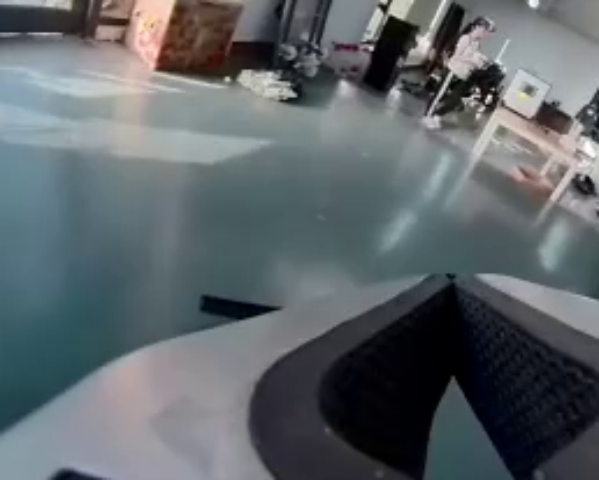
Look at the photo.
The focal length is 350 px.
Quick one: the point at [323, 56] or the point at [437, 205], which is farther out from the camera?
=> the point at [323, 56]
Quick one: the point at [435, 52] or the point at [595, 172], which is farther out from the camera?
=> the point at [435, 52]
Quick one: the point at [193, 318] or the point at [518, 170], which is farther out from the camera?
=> the point at [518, 170]
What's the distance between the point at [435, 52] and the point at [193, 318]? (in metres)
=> 5.99 m
